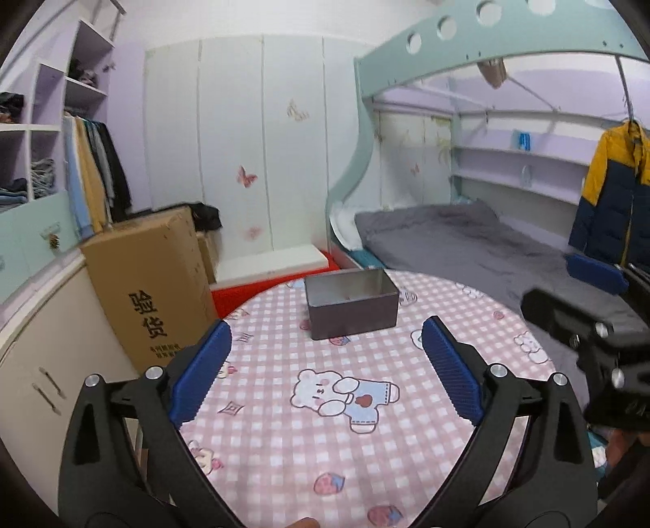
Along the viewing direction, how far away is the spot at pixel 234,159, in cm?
~134.6cm
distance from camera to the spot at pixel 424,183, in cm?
~182.1cm
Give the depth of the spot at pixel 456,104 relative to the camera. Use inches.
~64.0in
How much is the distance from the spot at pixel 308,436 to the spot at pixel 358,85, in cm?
~176.6cm
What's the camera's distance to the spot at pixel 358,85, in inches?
~55.2in
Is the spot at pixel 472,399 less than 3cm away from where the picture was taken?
no
